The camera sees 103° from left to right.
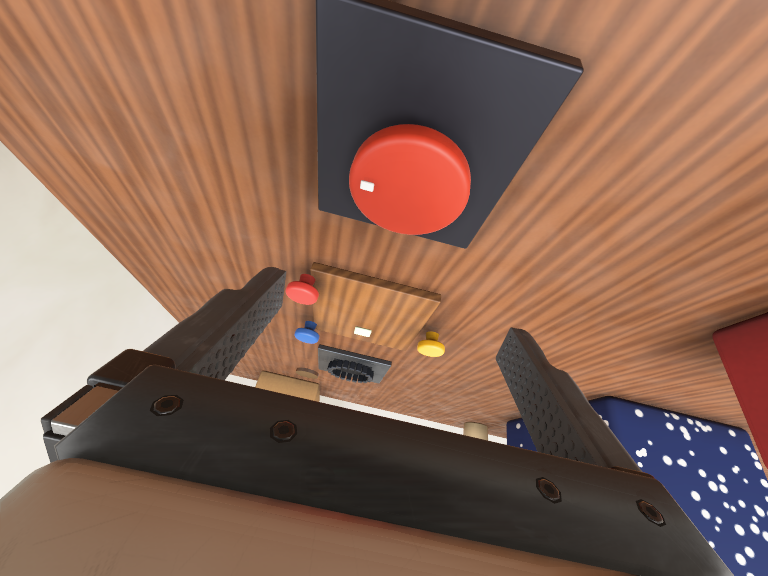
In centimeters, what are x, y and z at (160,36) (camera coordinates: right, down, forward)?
(-12.9, -14.5, 17.7)

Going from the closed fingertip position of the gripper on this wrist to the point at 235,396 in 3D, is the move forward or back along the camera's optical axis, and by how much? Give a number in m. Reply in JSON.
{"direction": "back", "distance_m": 0.093}

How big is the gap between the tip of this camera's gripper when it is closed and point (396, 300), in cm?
20.6

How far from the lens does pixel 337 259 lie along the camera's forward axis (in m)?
0.33

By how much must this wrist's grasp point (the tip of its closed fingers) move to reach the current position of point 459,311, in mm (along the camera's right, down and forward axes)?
(87, 15, 225)

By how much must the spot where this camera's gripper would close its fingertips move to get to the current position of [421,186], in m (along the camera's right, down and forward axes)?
(0.016, -0.072, 0.023)

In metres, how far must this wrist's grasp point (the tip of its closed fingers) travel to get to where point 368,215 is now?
0.08

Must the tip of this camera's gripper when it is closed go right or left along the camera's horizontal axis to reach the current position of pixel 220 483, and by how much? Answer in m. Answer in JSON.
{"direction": "left", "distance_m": 0.030}

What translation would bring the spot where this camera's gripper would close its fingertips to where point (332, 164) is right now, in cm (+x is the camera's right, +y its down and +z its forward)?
(-4.2, -10.0, 6.2)

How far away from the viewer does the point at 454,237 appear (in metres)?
0.25

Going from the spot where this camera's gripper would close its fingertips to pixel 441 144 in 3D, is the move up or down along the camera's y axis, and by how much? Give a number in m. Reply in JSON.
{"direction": "up", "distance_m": 0.086}

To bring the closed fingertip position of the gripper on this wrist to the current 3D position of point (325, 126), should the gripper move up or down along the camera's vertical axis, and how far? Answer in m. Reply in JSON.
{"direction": "up", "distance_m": 0.115}

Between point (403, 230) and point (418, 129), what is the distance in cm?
6.6

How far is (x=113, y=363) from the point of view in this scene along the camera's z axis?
70 millimetres

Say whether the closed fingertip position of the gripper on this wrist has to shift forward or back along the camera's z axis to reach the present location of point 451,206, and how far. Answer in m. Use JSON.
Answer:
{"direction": "forward", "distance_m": 0.031}

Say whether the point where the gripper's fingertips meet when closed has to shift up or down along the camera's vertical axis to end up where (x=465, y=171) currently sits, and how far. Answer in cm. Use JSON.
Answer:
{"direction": "up", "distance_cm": 7.6}

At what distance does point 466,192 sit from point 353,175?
0.07 meters

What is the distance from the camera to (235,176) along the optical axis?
25.8cm

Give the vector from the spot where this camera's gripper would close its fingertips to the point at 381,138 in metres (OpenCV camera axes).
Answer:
(-0.007, -0.091, 0.006)
